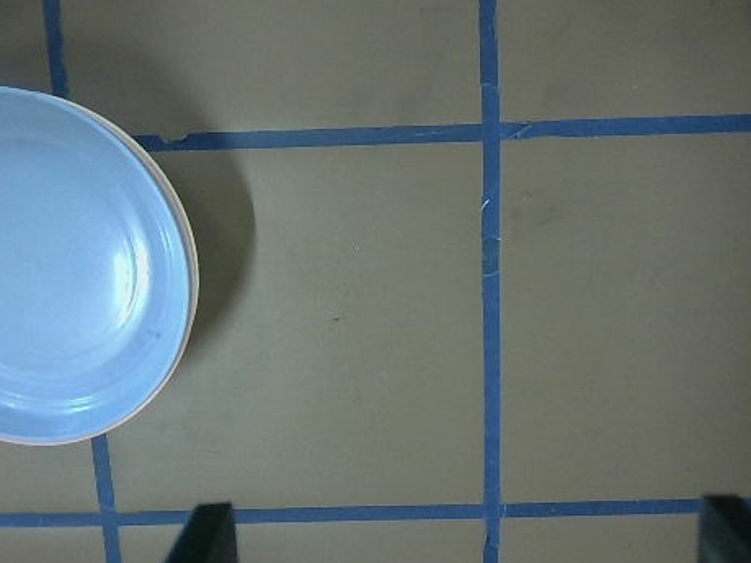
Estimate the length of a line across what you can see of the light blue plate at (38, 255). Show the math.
Real size ≈ 20.5 cm
Edges: (39, 93), (39, 443)
Size in pixels = 443 - 93 = 350 px
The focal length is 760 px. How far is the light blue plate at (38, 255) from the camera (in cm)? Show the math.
Distance from the camera = focal length * real size / size in pixels = 760 * 20.5 / 350 = 44.5 cm
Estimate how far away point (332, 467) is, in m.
0.480
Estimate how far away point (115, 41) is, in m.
0.430
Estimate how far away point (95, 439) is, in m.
0.480
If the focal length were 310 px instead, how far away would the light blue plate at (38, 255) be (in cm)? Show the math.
Distance from the camera = focal length * real size / size in pixels = 310 * 20.5 / 350 = 18.2 cm
